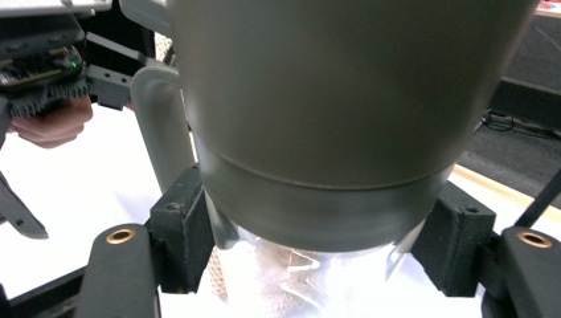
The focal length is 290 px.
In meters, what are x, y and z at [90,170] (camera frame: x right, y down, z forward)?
(-0.258, 0.016, 0.389)

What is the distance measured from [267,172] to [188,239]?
3.2 centimetres

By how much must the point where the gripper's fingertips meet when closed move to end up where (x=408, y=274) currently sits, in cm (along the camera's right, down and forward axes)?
(12.2, 11.2, 18.0)

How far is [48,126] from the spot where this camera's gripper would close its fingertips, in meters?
0.198

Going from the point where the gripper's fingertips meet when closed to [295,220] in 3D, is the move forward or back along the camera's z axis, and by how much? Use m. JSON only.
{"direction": "back", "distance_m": 0.055}

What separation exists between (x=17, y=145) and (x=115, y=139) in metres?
0.135

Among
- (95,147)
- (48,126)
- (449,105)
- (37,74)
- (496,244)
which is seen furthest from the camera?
(95,147)

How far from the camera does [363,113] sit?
0.042 metres

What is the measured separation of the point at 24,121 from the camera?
0.654ft

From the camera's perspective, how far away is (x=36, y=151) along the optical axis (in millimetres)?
414

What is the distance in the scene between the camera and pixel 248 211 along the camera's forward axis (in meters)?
0.060

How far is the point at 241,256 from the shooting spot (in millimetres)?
71

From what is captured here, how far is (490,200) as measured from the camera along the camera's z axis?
391mm

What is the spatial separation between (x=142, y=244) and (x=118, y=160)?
40.0 centimetres

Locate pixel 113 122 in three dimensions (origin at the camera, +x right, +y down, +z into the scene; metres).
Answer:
(-0.284, -0.062, 0.488)

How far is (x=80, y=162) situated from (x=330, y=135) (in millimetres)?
459

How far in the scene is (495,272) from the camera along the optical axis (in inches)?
2.56

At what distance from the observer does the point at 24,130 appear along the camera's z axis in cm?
20.8

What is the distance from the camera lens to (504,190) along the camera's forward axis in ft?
1.351

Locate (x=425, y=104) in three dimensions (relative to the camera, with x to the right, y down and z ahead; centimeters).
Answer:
(2.2, -0.8, 4.3)

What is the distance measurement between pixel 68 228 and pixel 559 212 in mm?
607

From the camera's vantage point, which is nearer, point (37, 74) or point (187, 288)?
point (187, 288)

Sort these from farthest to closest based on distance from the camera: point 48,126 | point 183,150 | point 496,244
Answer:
point 48,126
point 183,150
point 496,244

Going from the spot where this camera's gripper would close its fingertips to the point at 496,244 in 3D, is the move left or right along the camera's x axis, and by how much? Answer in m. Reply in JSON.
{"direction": "right", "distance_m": 0.045}

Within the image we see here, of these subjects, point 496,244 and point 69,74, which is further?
point 69,74

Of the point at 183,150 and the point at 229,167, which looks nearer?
the point at 229,167

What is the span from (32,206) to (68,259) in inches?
4.09
